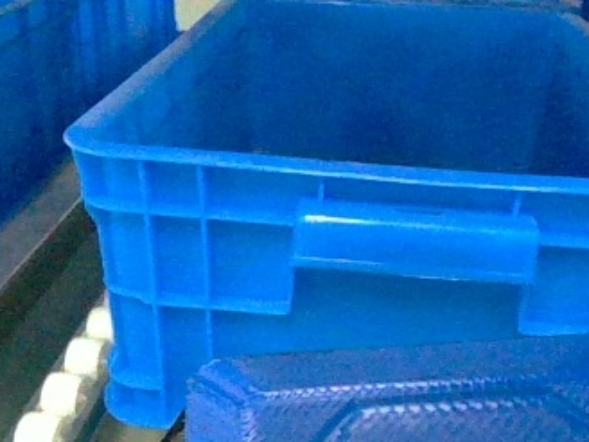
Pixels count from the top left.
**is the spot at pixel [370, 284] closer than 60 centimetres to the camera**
yes

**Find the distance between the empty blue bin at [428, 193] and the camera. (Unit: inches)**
About 11.8 inches from the camera.

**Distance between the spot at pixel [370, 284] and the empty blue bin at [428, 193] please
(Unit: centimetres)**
Somewhere around 5.3 centimetres.

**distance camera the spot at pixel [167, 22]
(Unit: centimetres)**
It's roughly 111.3 centimetres from the lens.

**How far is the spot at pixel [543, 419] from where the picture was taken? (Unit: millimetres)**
65 millimetres or so.

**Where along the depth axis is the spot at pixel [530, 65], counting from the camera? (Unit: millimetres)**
Depth: 680 millimetres.

